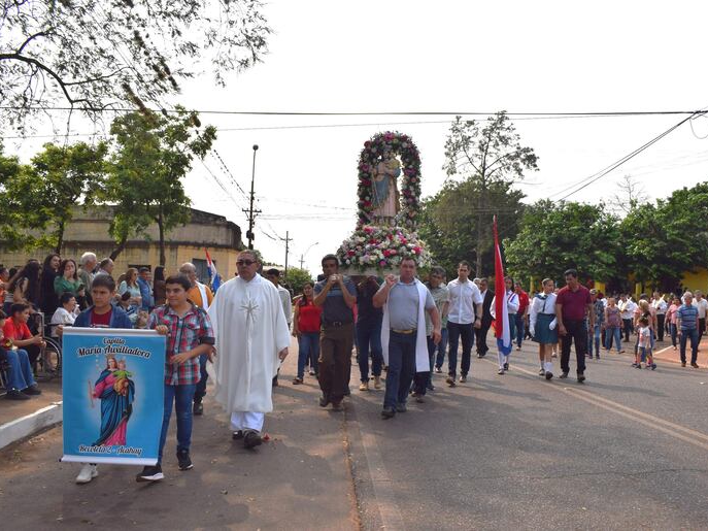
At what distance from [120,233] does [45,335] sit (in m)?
18.3

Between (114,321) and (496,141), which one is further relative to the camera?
(496,141)

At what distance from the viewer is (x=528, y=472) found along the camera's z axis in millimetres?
5763

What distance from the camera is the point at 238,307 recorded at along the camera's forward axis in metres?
6.96

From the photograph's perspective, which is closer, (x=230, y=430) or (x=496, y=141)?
(x=230, y=430)

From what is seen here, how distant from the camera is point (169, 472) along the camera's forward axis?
5.75 metres

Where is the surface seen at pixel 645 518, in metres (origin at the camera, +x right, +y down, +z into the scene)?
(2.01, 1.74, 4.64)

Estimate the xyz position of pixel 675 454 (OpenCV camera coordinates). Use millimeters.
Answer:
(3051, 1790, 6376)

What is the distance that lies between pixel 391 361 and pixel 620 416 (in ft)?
9.59

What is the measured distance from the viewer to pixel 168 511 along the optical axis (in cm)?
477

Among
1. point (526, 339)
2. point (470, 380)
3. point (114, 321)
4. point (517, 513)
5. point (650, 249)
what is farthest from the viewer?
point (650, 249)

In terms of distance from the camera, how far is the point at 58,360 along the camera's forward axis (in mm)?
10225

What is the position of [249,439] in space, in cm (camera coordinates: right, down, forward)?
(-101, 169, 656)

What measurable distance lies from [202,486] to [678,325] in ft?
48.1

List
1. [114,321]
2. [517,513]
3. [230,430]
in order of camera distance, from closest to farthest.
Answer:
[517,513], [114,321], [230,430]

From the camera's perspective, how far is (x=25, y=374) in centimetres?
889

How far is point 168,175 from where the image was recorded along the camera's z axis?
25869mm

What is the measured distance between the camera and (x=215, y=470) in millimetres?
5836

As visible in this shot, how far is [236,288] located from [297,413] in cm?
233

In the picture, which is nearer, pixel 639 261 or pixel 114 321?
pixel 114 321

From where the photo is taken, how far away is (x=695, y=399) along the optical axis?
984 cm

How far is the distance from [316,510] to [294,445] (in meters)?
1.99

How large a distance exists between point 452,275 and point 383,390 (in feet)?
158
